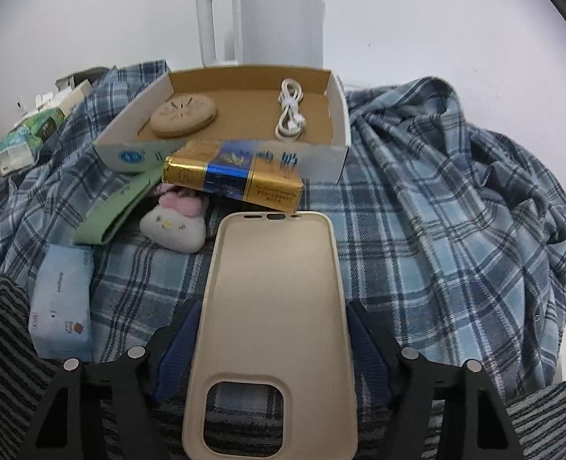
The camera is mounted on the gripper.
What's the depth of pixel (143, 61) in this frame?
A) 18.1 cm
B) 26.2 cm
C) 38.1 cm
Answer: C)
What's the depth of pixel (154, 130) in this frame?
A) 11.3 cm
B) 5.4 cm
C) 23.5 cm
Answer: C)
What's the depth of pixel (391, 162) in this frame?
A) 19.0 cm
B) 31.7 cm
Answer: A)
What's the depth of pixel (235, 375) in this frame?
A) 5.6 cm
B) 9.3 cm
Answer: B)
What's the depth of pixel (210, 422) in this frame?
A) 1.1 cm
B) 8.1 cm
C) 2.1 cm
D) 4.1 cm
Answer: B)
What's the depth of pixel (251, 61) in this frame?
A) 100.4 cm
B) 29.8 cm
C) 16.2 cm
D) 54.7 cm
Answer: B)
